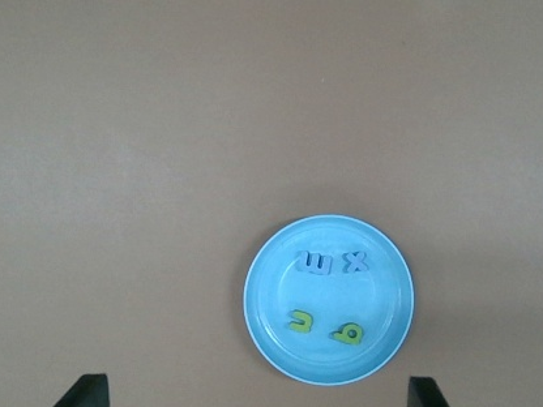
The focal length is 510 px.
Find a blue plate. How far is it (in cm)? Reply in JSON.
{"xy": [328, 283], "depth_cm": 61.0}
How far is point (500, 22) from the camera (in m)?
0.634
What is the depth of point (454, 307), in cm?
62.5
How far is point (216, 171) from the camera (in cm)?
61.0
